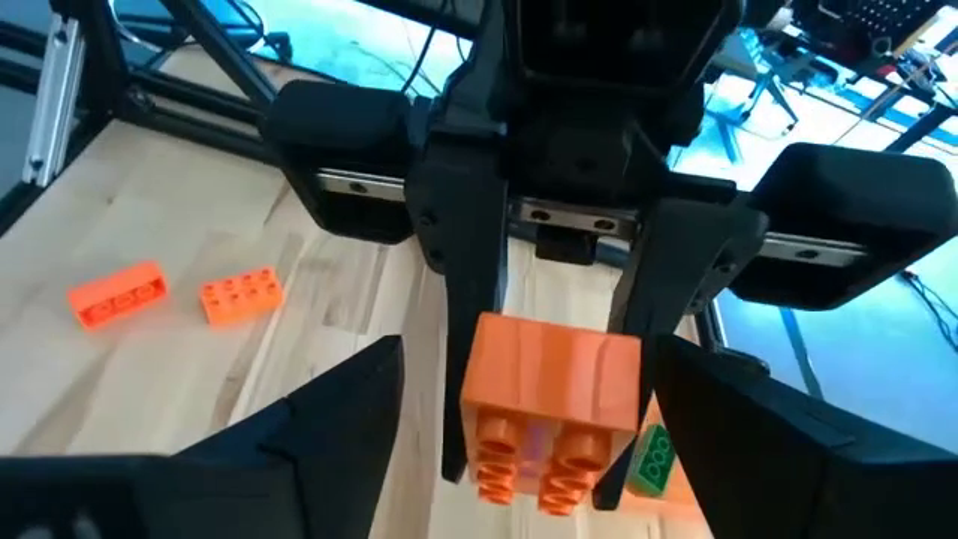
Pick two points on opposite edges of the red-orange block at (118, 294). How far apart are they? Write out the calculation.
True span: about 3.6 cm
Edge pixels: (110, 276), (127, 315)
Span in pixels = sqrt((127 - 110)^2 + (315 - 276)^2) = 43 px
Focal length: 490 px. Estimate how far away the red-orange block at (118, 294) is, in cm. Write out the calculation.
Depth = focal length * true span / span in pixels = 490 * 3.6 / 43 = 41.0 cm
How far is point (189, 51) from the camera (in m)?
0.59
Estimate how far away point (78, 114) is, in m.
0.48
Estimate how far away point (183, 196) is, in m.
0.48
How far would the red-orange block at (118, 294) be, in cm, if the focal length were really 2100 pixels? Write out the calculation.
Depth = focal length * true span / span in pixels = 2100 * 3.6 / 43 = 175.8 cm
